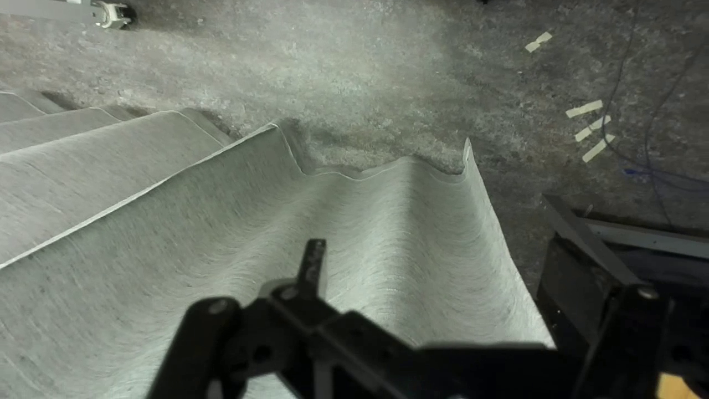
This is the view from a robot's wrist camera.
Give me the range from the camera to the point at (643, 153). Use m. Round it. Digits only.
1.4
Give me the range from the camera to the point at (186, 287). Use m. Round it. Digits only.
0.7
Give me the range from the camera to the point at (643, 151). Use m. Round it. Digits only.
1.4
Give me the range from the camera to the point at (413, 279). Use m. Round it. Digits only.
0.6
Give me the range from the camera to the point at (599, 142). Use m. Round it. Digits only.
1.4
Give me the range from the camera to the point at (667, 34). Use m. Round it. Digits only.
1.3
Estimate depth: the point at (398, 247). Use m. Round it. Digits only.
0.7
